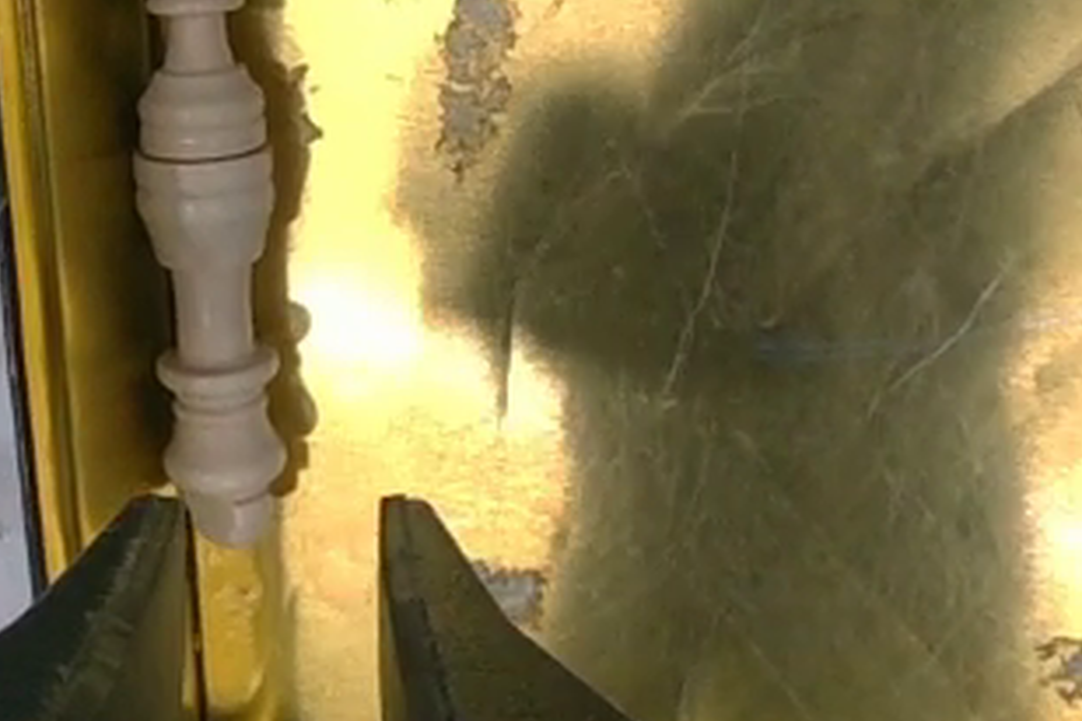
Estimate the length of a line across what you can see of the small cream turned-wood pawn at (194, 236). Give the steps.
Actual span ~ 1.4 cm
Opposite edges: (153, 239), (269, 233)
Span in pixels = sqrt((269 - 153)**2 + (239 - 233)**2) = 116 px
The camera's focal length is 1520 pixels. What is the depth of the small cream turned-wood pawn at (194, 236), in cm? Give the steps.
Depth = focal length * actual span / span in pixels = 1520 * 1.4 / 116 = 18.3 cm
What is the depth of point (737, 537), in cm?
20.3
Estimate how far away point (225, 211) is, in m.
0.19
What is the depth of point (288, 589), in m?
0.22
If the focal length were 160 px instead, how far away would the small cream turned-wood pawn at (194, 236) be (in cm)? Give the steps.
Depth = focal length * actual span / span in pixels = 160 * 1.4 / 116 = 1.9 cm
